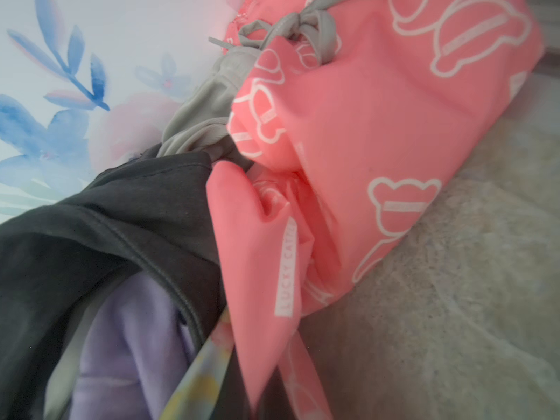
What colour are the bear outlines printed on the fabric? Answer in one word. White
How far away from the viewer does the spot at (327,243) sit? About 11.3 cm.
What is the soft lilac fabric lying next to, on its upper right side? The dark grey fabric
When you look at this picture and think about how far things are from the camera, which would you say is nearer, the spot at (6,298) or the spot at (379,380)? The spot at (6,298).
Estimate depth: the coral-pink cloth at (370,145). About 10.5 cm.
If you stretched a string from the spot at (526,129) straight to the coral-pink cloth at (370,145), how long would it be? About 6.2 cm.
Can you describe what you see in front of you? I see a pile of fabric items, including a coral-pink one printed with white bear outlines, a dark grey one and a soft lilac one. A knotted grey cord lies near the top, and a white surface with blue and pink floral patterns is at the upper left. On the right is a mottled grey-beige surface.
